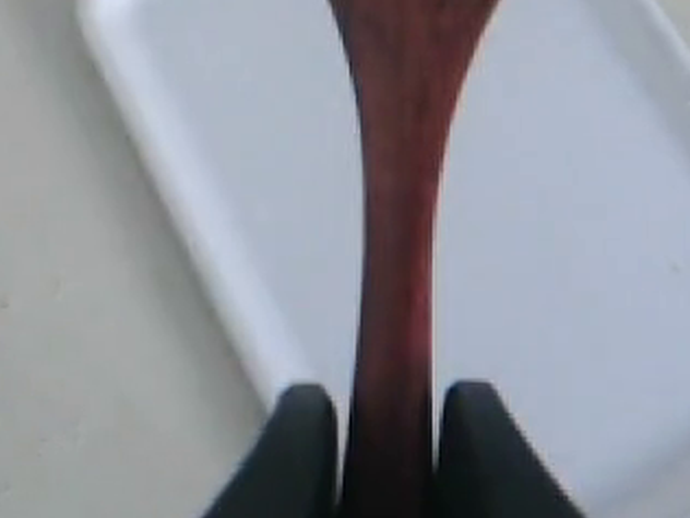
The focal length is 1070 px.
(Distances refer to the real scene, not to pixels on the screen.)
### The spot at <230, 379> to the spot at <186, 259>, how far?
4.1 centimetres

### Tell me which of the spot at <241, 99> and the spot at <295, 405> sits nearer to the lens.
the spot at <295, 405>

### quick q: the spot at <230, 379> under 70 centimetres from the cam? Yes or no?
yes

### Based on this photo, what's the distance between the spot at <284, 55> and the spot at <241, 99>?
2.3 centimetres

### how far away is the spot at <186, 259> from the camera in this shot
35.0 centimetres

